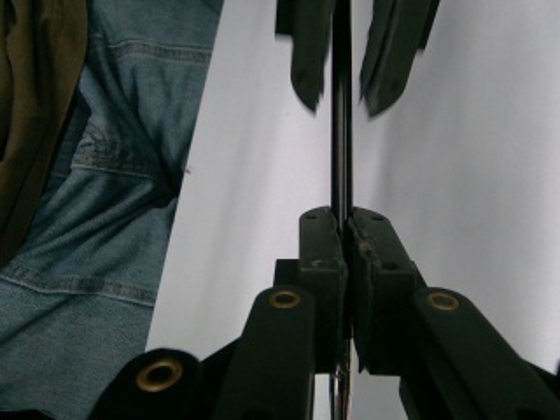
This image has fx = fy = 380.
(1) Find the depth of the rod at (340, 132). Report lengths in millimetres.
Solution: That's 94mm.
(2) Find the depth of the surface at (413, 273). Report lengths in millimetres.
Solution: That's 70mm.
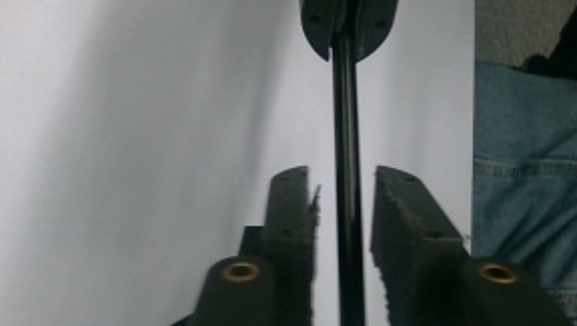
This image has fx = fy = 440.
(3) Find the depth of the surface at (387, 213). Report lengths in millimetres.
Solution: That's 92mm.
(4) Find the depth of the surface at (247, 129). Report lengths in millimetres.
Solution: That's 198mm.
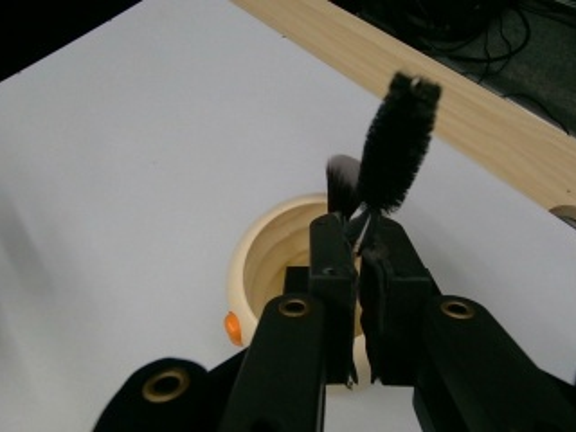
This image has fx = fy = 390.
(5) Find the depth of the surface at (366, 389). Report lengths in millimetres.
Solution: That's 255mm.
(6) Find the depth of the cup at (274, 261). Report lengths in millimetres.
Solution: That's 248mm.
